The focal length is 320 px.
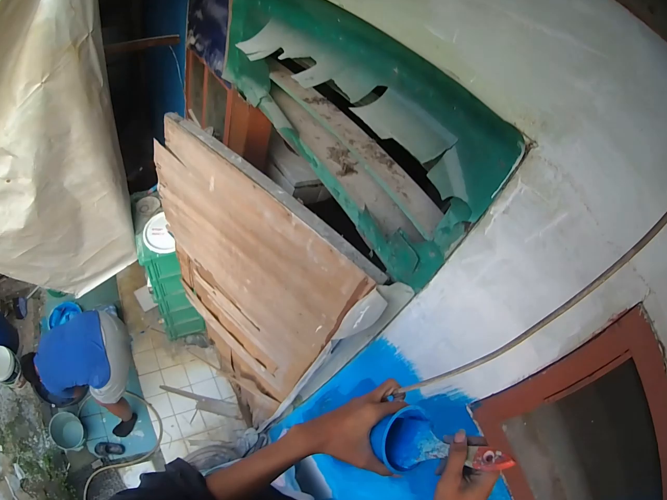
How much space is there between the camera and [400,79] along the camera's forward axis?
481mm

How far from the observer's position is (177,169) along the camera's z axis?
863mm

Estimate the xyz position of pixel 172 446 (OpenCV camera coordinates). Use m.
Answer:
(-1.118, 1.472, 1.820)

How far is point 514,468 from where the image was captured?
0.457 metres

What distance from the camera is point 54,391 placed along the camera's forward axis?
1.228 m

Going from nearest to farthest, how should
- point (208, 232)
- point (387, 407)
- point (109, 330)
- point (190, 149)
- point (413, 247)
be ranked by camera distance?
point (387, 407)
point (413, 247)
point (190, 149)
point (208, 232)
point (109, 330)

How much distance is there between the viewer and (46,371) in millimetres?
1179

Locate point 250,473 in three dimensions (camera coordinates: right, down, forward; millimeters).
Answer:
(-90, 282, 322)

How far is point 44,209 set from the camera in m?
0.968

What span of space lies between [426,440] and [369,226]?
44.4 centimetres

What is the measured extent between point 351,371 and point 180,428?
184.0cm

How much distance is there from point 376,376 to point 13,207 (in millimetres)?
1569

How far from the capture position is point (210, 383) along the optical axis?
221.5 cm

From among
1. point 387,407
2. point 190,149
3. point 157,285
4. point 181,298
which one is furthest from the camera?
point 181,298

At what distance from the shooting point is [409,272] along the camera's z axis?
0.599m

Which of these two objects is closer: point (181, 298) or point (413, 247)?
point (413, 247)

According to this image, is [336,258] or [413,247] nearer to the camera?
[413,247]

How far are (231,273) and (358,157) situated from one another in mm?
585

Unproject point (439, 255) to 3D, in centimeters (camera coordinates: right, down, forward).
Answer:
(18.4, 0.8, 53.0)

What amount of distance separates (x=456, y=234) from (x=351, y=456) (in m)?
0.360

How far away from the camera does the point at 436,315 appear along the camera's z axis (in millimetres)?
559

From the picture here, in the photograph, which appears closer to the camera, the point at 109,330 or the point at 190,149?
the point at 190,149

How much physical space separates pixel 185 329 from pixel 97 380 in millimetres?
1061
